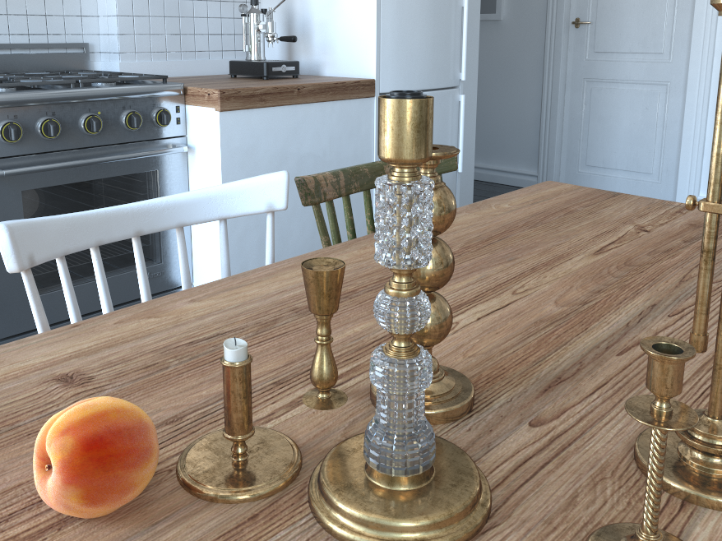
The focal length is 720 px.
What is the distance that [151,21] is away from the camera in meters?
2.81

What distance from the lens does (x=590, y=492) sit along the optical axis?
1.92 feet

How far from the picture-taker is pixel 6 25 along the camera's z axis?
8.33 ft

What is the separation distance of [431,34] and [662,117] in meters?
2.07

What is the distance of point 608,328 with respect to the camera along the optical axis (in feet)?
2.92

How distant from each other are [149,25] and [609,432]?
264cm

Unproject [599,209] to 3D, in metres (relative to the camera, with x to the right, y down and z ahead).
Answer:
(0.48, -0.12, 1.46)

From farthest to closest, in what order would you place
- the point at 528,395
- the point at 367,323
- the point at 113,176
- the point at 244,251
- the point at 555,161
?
the point at 555,161, the point at 244,251, the point at 113,176, the point at 367,323, the point at 528,395

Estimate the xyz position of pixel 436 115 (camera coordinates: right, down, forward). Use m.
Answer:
(0.33, -0.69, 3.17)

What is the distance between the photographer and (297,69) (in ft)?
9.44

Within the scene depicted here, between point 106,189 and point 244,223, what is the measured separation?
1.56ft

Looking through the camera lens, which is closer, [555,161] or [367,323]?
[367,323]

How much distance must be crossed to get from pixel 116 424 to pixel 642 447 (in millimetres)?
421

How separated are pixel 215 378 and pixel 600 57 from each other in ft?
14.4

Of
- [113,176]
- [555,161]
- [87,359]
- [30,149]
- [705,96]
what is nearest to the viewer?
[87,359]

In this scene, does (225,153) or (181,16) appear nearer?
(225,153)

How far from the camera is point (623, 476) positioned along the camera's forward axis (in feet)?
1.99

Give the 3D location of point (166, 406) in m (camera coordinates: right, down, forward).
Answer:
(-0.18, 0.13, 0.70)

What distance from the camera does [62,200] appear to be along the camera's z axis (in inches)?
86.3

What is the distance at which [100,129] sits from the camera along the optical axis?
7.24 ft

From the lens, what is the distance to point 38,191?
2.13 m

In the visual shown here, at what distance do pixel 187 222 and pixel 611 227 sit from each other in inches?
29.8

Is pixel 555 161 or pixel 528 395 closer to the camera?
pixel 528 395
